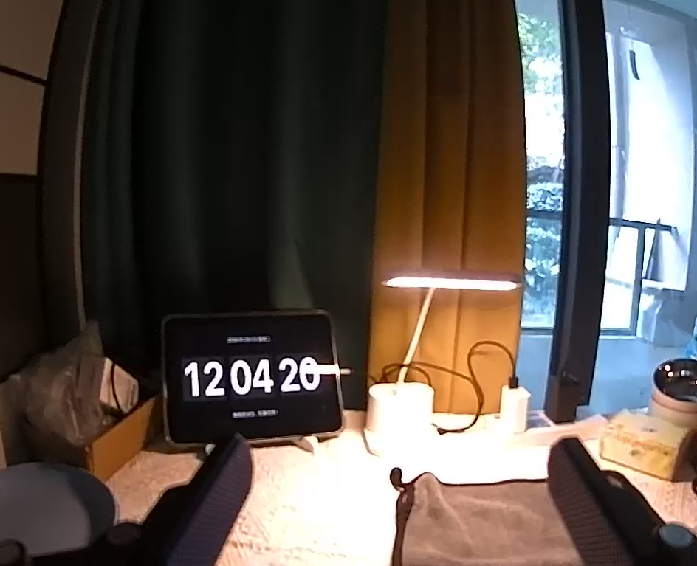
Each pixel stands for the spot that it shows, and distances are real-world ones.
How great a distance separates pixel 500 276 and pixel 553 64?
1.841 ft

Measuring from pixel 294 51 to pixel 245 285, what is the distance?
34.6 cm

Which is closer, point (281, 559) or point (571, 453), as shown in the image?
point (571, 453)

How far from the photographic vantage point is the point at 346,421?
2.230 ft

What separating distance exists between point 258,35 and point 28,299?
0.49 meters

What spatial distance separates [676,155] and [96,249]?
2614 millimetres

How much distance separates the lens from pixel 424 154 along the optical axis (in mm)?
596

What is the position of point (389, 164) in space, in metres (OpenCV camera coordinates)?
(0.056, -0.168, 0.627)

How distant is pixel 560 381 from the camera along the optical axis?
1.939ft

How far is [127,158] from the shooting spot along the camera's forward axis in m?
0.61

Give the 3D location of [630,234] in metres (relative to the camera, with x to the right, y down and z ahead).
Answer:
(1.573, -0.310, 2.185)

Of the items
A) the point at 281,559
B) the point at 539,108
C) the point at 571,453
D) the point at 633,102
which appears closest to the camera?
the point at 571,453

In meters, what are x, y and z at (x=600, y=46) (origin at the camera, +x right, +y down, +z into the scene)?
(0.452, -0.458, 0.667)

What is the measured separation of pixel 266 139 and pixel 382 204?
0.19m

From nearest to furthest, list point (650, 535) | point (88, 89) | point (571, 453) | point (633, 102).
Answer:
point (650, 535) → point (571, 453) → point (88, 89) → point (633, 102)

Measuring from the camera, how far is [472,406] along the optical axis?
0.67 metres

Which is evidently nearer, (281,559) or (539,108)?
(281,559)

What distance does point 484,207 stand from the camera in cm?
60.5

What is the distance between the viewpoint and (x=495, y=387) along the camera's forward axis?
25.96 inches

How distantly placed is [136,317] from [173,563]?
68.0 cm

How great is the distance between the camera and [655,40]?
178.9 cm

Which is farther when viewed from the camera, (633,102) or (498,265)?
(633,102)

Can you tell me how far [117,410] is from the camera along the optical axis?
49.8 cm
